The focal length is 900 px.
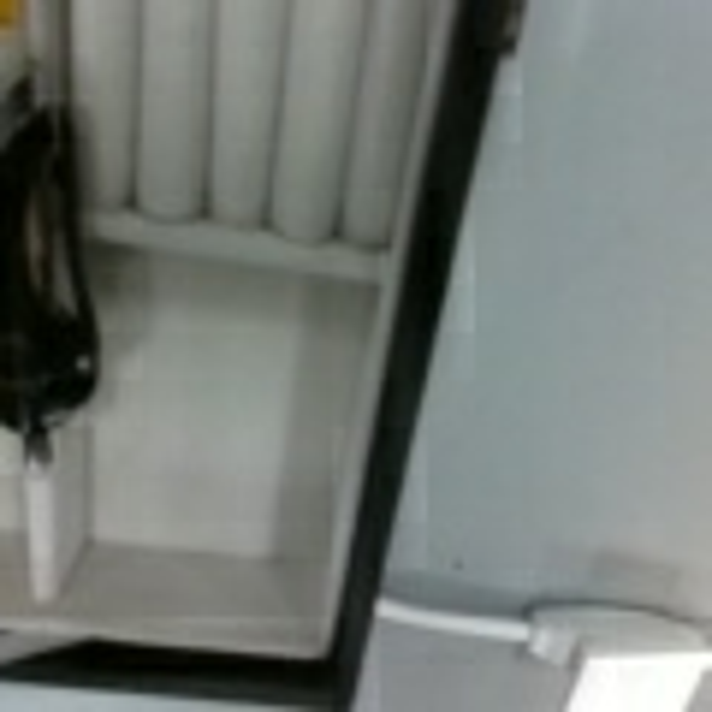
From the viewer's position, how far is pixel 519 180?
237 mm

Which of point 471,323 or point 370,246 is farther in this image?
point 471,323

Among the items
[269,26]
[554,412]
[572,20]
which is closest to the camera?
[269,26]

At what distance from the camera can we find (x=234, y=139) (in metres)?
0.135

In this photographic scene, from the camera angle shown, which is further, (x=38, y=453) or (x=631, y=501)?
(x=631, y=501)

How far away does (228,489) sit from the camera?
18.4 cm

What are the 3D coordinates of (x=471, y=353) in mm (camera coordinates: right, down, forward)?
(25, -9, 261)

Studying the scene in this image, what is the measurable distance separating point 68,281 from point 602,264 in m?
0.154

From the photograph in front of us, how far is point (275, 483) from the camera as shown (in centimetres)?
18.3

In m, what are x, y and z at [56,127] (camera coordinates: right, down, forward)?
(-0.047, -0.037, 0.131)

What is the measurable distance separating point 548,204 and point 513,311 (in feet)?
0.104

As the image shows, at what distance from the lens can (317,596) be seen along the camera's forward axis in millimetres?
184

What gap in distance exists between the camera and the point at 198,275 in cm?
16.2

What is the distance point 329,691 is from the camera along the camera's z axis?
16.9 centimetres

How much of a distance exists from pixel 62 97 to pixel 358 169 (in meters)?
0.043

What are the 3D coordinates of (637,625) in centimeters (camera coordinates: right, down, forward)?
(8.4, 8.0, 30.1)

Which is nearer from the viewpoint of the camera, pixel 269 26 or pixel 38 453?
pixel 269 26

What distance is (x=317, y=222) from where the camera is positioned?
0.460 ft

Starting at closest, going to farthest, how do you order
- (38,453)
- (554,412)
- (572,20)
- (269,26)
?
1. (269,26)
2. (38,453)
3. (572,20)
4. (554,412)

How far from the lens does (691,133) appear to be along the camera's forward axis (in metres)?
0.231

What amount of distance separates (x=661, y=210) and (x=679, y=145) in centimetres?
1.7

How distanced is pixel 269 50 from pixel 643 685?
0.241 metres

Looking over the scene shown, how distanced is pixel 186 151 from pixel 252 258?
0.019m
